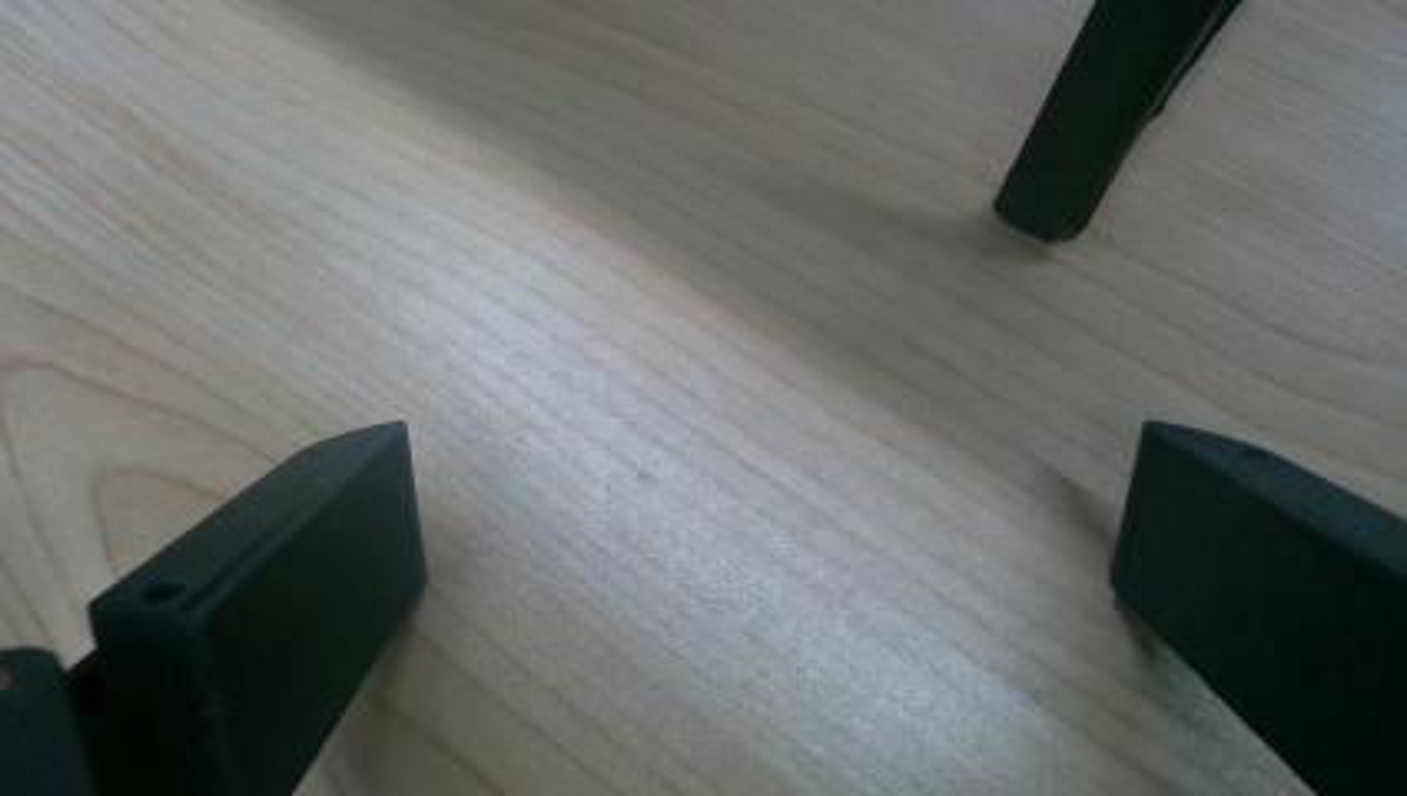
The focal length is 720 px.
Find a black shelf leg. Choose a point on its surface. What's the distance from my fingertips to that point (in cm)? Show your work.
Where the fingertips would meet: at (759, 439), depth ~ 11.2 cm
Black shelf leg: at (1096, 114), depth ~ 13.6 cm
Forward = object depth - fingertip depth = 13.6 - 11.2 = 2.4 cm
Right of the fingertips ~ 6.6 cm
Down from the fingertips ~ -6.0 cm
Distance = sqrt(forward**2 + right**2 + down**2) = sqrt(2.4**2 + 6.6**2 + (-6.0)**2) = 9.2 cm
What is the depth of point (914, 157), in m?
0.177
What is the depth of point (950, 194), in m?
0.172
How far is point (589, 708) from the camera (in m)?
0.117
